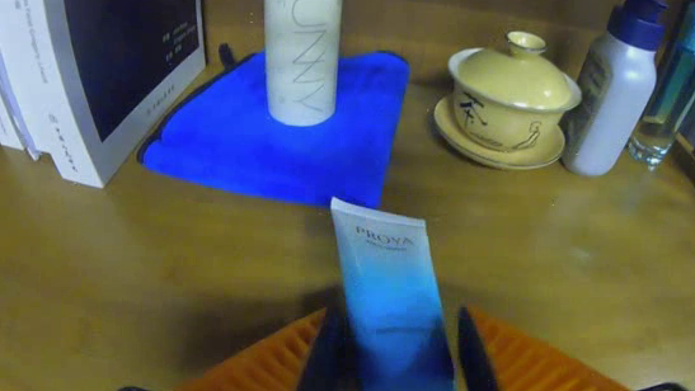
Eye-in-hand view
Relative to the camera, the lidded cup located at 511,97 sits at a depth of 7.8 inches.
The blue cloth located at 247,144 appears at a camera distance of 8.5 inches.
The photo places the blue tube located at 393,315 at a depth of 5.3 inches.
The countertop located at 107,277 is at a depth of 6.7 inches.
